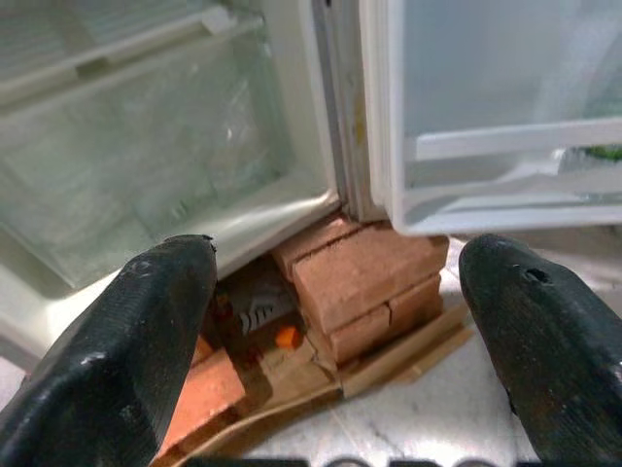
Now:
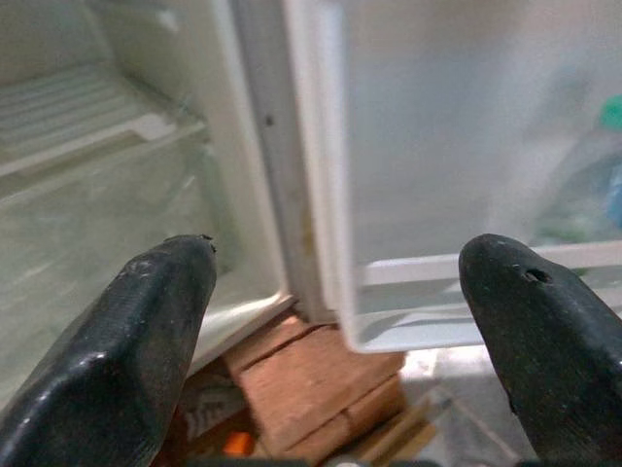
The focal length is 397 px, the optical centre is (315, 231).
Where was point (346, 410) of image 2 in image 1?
[388, 301]
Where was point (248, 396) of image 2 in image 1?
[299, 282]
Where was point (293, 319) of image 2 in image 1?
[341, 221]
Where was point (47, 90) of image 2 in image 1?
out of view
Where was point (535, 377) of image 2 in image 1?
on the gripper
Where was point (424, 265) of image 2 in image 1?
[471, 138]
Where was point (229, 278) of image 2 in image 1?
[281, 183]
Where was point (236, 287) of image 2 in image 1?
[288, 188]
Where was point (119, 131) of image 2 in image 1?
[188, 22]
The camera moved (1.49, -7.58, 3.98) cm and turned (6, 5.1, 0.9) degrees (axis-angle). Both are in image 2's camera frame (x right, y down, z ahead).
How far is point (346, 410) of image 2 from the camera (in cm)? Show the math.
In image 1: (388, 301)
Lens distortion: small
Without the rotation = (388, 301) rotated by (-6, -5.1, -0.9) degrees = (355, 343)
Parallax in y = 343 − 410 = -67 px
Pixels from centre = 343 − 231 = 112 px
Depth = (focal length × move down − pixels from centre × move ahead) / parallax = (397 × (-7.58) − 112 × 3.98) / (-67) = (-3009.26 − 445.76) / (-67) = -3455.02 / (-67) = 51.6 cm
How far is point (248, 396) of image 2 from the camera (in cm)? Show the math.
In image 1: (299, 282)
Lens distortion: small
Without the rotation = (299, 282) rotated by (-6, -5.1, -0.9) degrees = (264, 326)
Parallax in y = 326 − 396 = -70 px
Pixels from centre = 326 − 231 = 95 px
Depth = (focal length × move down − pixels from centre × move ahead) / parallax = (397 × (-7.58) − 95 × 3.98) / (-70) = (-3009.26 − 378.1) / (-70) = -3387.36 / (-70) = 48.4 cm
